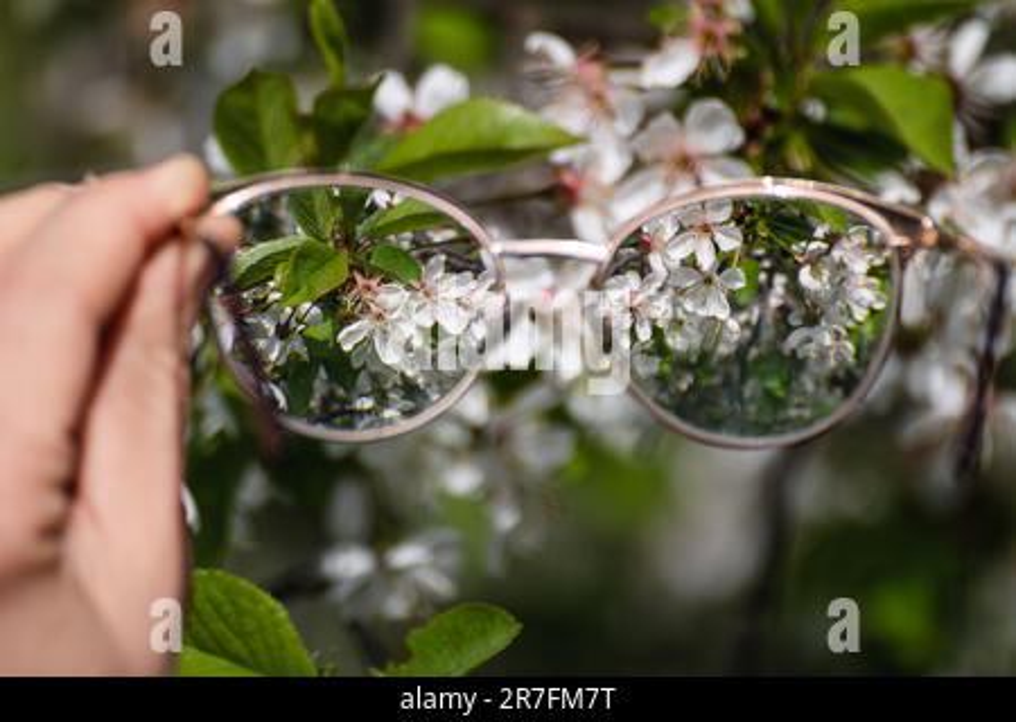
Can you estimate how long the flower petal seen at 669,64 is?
1.3 cm.
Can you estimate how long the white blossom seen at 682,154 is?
2.8 cm.
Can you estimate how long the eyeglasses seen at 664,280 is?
14.8 cm.
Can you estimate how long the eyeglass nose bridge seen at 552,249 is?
2.2 cm.
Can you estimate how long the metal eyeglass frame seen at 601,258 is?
14.7 cm.
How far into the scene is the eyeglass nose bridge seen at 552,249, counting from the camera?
44.6 cm.
